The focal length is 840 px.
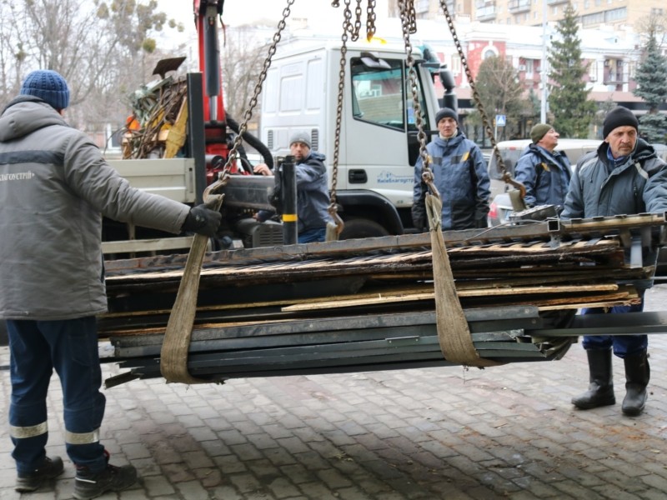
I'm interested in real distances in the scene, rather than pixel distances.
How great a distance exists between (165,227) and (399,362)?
1.28m

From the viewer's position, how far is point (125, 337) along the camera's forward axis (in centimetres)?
417

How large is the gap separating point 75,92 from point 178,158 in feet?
66.1

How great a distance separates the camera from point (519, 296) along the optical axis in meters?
3.62

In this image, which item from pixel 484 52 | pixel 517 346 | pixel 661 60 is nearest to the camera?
pixel 517 346

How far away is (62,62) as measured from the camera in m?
25.5

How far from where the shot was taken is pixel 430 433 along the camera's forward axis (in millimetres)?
4910

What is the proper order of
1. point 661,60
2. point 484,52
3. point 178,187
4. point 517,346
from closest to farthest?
point 517,346
point 178,187
point 661,60
point 484,52

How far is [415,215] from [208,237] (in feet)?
13.4

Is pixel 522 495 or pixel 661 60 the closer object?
pixel 522 495

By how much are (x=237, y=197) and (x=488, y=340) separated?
551 cm

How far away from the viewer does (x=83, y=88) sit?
29.2 meters

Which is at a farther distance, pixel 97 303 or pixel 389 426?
pixel 389 426

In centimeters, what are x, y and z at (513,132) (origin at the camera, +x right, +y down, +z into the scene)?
(1046, -682, 4909)

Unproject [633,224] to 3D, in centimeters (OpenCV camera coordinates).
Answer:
(124, -10, 348)

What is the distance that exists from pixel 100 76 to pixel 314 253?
26.2 m

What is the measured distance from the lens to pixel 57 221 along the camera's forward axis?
3924 millimetres

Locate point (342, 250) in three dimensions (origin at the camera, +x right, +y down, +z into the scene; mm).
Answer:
(43, 2, 4188)

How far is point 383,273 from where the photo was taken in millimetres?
3869

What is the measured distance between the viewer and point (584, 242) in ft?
11.8

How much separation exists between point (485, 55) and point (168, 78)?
53052 mm

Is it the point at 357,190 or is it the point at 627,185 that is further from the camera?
the point at 357,190

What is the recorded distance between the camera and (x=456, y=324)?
3562 millimetres
